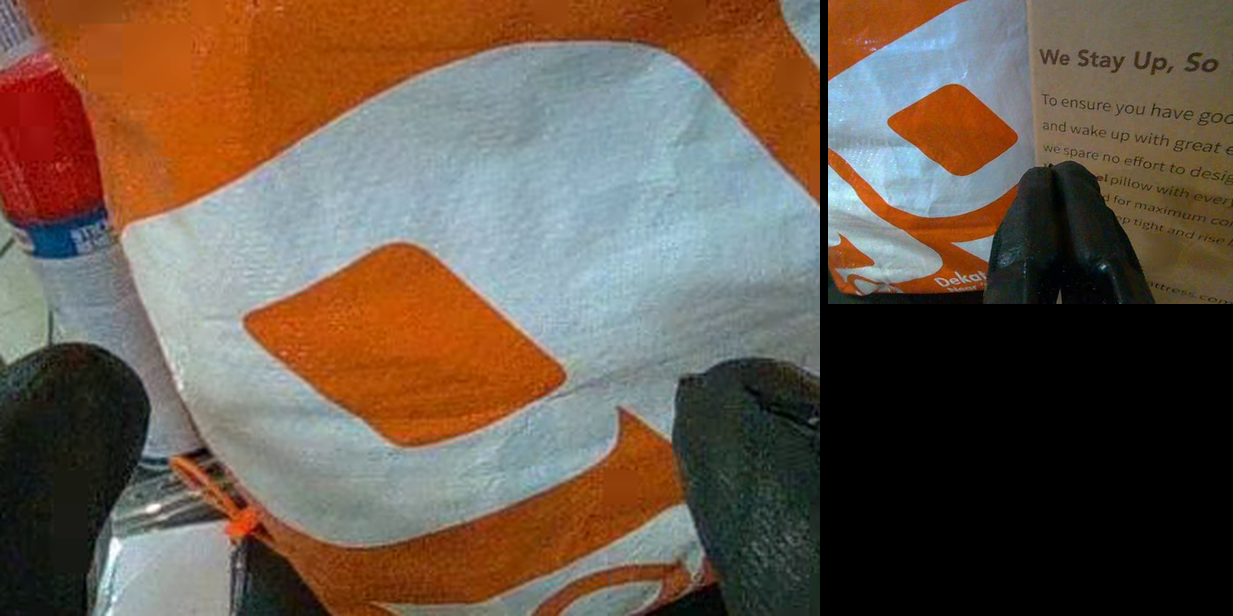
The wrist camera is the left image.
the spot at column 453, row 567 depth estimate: 258 millimetres
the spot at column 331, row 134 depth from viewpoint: 180 millimetres
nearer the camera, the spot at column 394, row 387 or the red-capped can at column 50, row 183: The spot at column 394, row 387
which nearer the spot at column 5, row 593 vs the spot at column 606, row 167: The spot at column 5, row 593
